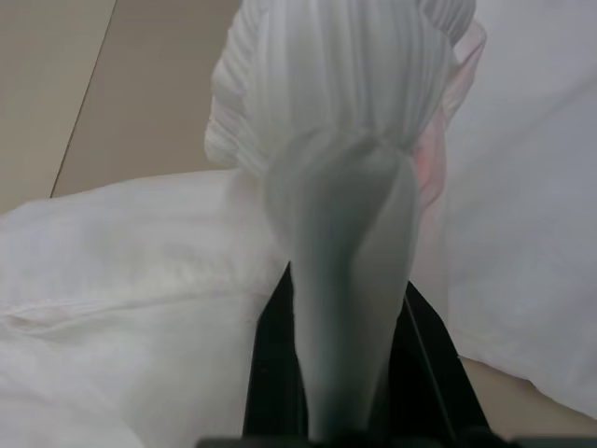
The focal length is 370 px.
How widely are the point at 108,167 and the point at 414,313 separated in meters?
0.221

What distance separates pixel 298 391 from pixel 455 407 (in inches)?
0.97

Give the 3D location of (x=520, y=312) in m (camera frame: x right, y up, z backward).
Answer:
(0.092, -0.035, -0.149)

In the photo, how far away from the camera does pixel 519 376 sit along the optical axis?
0.141 m

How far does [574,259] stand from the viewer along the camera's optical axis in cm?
15.1

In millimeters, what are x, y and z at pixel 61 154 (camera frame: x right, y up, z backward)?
(-162, 49, -252)

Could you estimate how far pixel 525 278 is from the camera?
15.3 cm

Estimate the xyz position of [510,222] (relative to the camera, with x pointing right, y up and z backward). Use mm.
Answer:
(95, 2, -162)

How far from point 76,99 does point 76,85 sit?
1.6cm

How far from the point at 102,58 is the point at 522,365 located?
0.340 meters

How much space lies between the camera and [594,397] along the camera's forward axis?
0.432 ft

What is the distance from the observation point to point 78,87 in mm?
281

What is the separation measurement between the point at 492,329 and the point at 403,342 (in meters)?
0.104

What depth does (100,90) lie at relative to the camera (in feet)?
0.895

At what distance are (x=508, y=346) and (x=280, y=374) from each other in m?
0.124

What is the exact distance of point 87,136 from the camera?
253mm

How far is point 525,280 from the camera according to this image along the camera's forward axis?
0.153 metres

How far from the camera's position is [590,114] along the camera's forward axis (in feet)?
0.564
